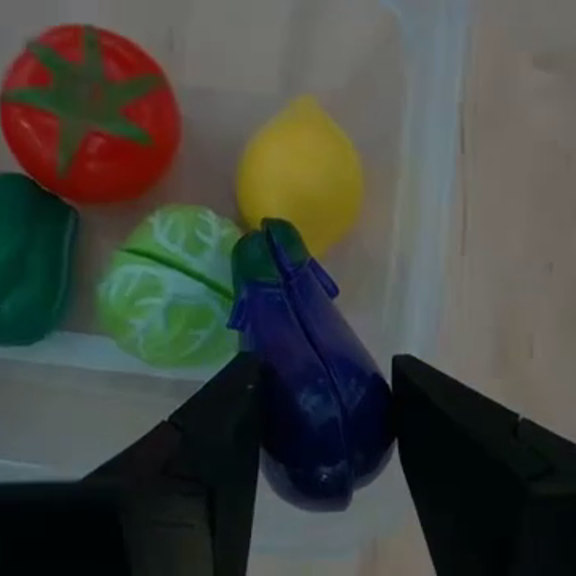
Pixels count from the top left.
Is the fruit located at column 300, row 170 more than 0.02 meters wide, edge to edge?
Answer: Yes.
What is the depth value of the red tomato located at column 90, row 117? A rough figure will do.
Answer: 15 centimeters.
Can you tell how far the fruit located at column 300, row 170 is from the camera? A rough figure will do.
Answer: 16 centimeters.
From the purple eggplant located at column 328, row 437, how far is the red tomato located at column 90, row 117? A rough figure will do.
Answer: 11 centimeters.
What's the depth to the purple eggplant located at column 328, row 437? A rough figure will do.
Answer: 9 centimeters.
